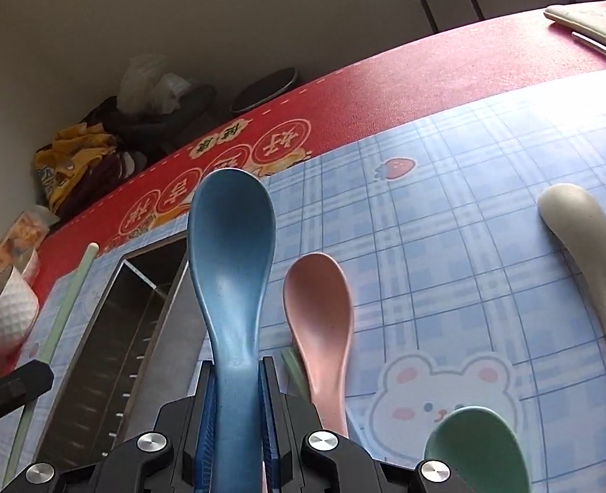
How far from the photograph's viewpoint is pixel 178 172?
1.539 feet

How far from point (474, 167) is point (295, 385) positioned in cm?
17.4

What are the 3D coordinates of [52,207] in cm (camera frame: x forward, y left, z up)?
(72.9, 59.9, 11.2)

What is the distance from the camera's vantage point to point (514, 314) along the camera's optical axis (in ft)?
0.471

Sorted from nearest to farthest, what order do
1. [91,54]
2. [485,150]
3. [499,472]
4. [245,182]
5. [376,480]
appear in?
[376,480] → [499,472] → [245,182] → [485,150] → [91,54]

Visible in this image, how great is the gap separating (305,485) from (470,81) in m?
0.340

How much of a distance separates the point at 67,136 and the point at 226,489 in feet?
3.578

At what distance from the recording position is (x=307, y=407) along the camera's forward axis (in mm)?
90

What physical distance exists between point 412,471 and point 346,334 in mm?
99

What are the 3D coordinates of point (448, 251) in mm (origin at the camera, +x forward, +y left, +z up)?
(185, -79, -1)

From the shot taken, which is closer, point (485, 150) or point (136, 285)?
point (485, 150)

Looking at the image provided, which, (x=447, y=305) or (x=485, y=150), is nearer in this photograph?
(x=447, y=305)

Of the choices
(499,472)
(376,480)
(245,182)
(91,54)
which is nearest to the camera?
(376,480)

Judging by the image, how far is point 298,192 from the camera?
0.289 m

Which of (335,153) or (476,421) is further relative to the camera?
(335,153)

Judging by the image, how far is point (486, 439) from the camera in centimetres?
10.0

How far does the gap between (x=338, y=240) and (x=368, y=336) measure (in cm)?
7.5

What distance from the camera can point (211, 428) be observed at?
0.086 meters

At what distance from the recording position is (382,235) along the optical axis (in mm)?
215

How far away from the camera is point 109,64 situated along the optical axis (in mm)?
1036

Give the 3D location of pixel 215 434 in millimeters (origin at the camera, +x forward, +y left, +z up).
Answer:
(92, 24, -54)

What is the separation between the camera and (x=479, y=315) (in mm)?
153

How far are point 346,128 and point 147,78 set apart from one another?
2.789ft
